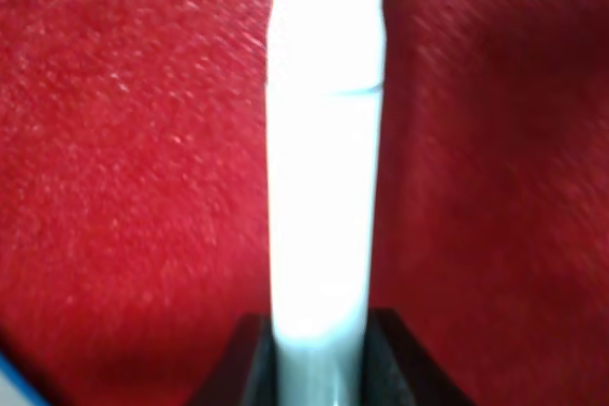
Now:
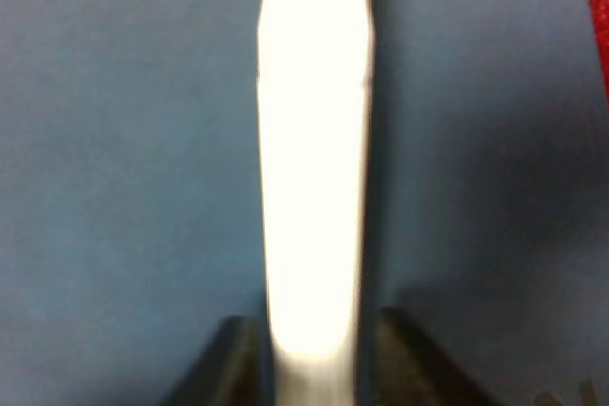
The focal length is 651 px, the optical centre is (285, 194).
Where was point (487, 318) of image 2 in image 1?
out of view
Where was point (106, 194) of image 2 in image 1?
out of view
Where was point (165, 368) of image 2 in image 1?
out of view
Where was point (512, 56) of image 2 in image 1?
out of view
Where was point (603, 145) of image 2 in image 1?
out of view
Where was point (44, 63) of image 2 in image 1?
out of view
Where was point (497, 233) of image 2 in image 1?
out of view
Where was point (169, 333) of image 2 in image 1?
out of view
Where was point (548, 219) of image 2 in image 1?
out of view
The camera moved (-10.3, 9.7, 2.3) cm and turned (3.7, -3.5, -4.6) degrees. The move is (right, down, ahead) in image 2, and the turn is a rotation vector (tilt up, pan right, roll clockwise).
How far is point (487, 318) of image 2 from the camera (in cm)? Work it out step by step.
Match in image 1: out of view, so can't triangulate
Depth ≈ 14.2 cm
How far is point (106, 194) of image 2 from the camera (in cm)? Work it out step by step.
Match in image 1: out of view, so can't triangulate
Depth ≈ 13.4 cm
